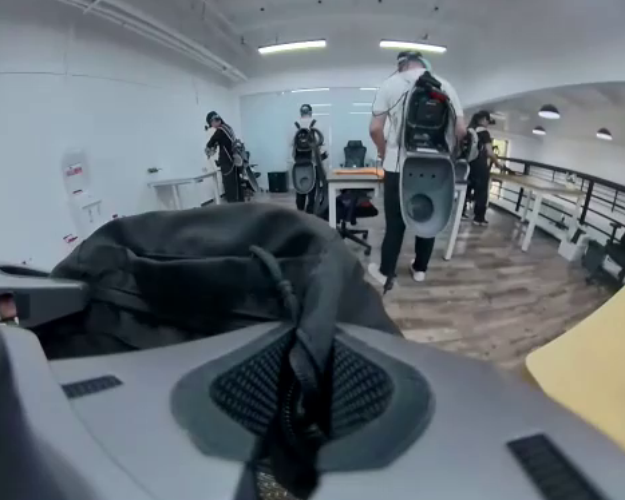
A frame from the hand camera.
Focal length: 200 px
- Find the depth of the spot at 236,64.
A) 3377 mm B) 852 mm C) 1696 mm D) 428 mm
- A)
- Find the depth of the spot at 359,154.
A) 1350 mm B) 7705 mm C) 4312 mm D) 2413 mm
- C)
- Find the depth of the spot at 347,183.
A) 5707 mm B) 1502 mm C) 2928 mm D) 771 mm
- B)
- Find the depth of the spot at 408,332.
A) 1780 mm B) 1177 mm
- B)
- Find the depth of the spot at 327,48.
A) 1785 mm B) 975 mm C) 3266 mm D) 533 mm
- C)
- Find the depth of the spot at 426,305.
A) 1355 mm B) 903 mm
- A)
